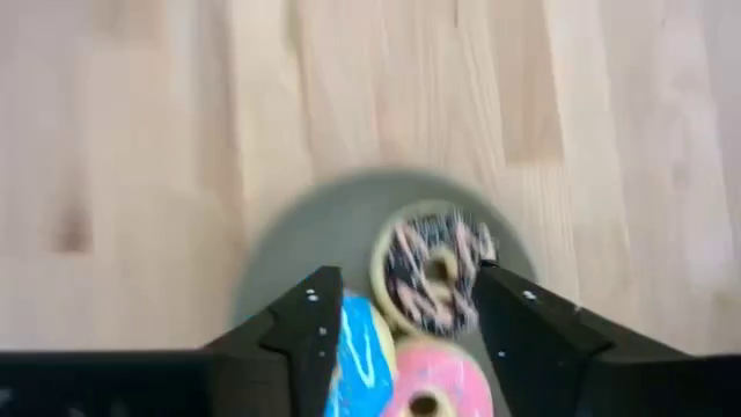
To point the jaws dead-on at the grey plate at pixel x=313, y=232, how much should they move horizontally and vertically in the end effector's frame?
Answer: 0.049 m to the left, 0.045 m down
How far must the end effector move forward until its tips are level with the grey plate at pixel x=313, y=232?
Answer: 0.132 m
